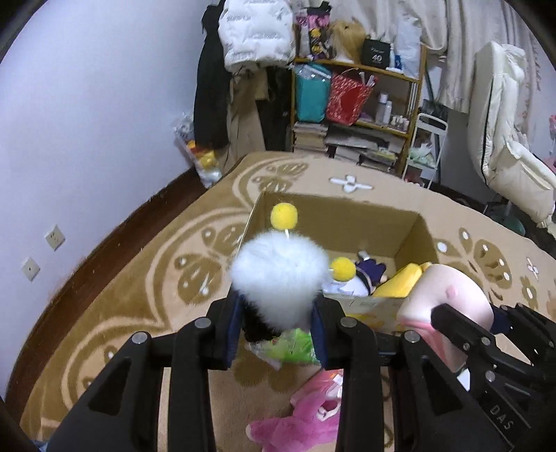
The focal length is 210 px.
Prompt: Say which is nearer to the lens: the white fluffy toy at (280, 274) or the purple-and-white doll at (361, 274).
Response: The white fluffy toy

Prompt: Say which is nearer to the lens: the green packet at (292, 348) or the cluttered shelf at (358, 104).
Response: The green packet

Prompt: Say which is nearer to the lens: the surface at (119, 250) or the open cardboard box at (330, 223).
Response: The open cardboard box at (330, 223)

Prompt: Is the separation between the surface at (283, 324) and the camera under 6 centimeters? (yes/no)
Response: No

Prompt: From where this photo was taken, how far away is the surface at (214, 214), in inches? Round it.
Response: 18 inches

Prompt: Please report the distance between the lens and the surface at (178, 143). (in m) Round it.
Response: 1.14 meters

